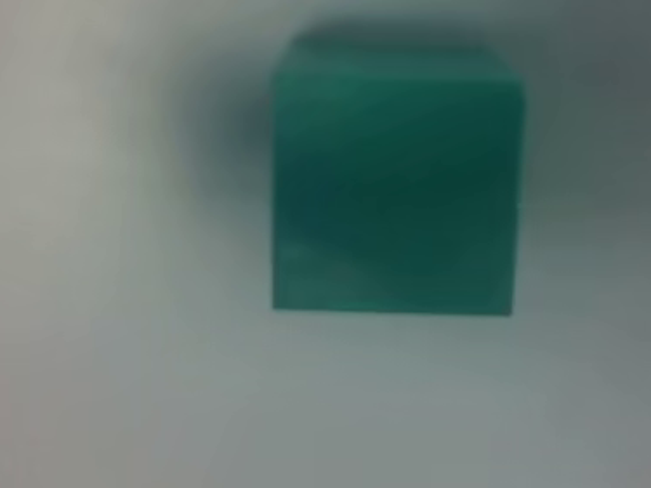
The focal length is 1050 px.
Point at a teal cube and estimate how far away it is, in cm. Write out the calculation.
Pixel: (396, 183)
Edge pixels: (271, 163), (522, 170)
Apparent size = √((522 − 271)² + (170 − 163)²) = 251 px
True size ≈ 4.2 cm
Distance = focal length × true size ÷ apparent size = 1050 × 4.2 ÷ 251 = 17.6 cm
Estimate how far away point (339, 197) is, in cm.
17.4
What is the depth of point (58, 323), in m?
0.224
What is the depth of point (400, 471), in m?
0.230
